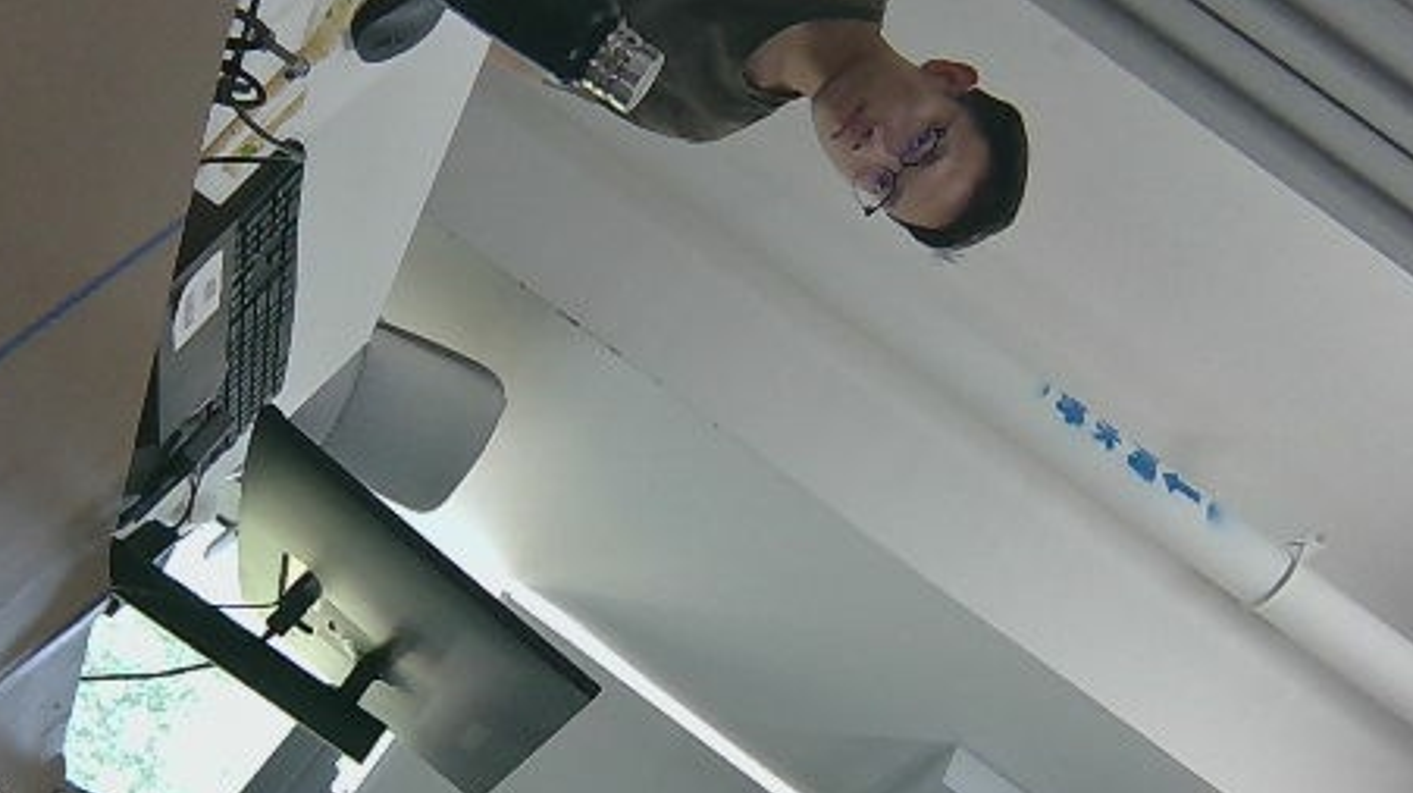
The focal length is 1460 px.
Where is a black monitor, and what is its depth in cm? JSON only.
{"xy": [474, 687], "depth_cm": 116.0}
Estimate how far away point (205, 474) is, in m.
1.520
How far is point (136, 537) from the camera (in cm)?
146.7
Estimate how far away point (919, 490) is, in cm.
249.9
